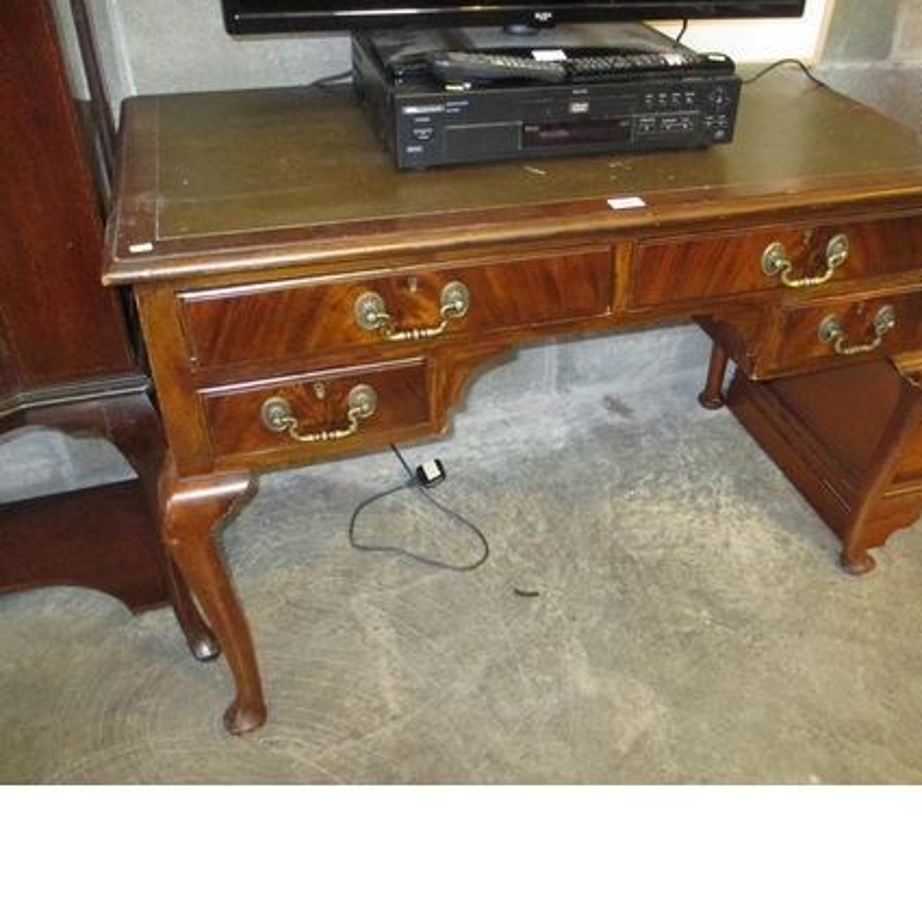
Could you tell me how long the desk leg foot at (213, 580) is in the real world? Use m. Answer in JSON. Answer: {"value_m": 0.37}
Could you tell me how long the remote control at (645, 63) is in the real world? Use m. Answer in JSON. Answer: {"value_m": 0.22}
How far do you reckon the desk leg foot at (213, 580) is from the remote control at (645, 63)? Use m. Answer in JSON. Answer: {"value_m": 0.89}
